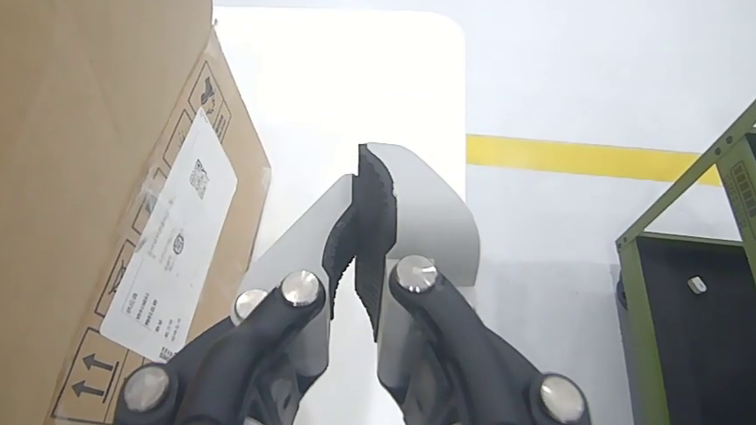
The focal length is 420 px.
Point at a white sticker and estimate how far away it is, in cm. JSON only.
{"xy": [154, 304], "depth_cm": 21.4}
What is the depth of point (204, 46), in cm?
23.7
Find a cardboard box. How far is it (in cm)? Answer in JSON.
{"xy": [37, 62], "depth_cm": 10.1}
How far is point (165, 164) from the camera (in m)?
0.21
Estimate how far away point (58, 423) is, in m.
0.15
